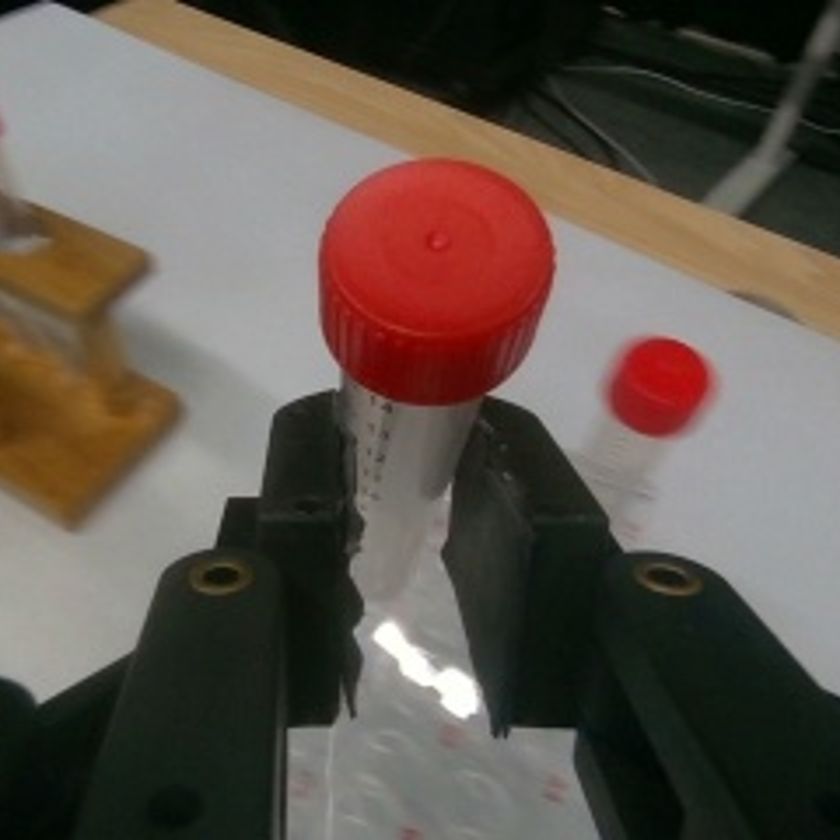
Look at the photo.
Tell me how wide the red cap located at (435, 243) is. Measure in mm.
16
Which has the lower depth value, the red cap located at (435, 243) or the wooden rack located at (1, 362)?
red cap
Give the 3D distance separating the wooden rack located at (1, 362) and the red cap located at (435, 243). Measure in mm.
299
